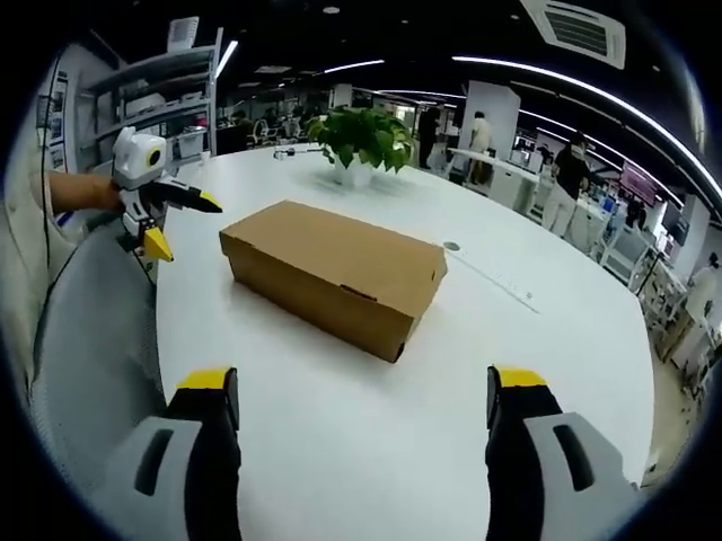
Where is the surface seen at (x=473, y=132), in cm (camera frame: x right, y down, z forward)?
(237.8, -287.8, 411.3)

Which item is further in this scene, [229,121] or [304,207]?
[229,121]

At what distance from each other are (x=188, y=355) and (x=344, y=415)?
0.700 ft

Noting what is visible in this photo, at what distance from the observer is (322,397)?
0.23 metres

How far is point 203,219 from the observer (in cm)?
54.2

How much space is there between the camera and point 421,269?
0.28m

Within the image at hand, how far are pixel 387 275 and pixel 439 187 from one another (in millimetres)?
819

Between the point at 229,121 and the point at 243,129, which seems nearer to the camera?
the point at 243,129

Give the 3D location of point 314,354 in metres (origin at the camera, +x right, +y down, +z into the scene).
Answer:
(-0.059, 0.108, 0.274)

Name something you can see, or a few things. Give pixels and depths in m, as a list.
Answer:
- shoe box [334,274]: 0.256 m

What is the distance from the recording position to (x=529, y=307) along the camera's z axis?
1.228ft

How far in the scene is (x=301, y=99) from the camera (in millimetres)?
5063

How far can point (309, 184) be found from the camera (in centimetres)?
80.9

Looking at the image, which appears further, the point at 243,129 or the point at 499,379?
the point at 243,129

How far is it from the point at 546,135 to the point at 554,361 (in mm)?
6824

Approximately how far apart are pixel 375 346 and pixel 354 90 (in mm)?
6967

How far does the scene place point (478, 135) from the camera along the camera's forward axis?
4.05 meters

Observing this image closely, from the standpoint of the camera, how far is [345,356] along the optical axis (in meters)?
0.28
